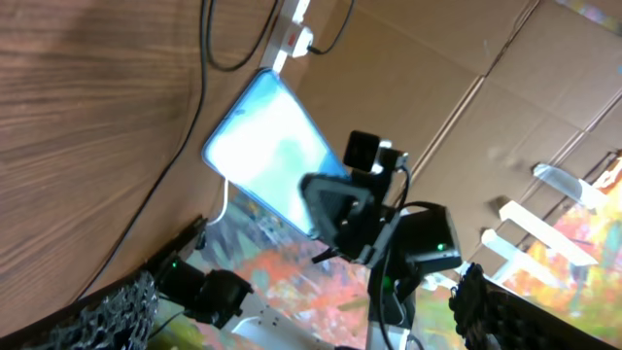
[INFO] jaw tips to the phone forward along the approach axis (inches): 5.5
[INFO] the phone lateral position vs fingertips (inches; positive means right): -1.2
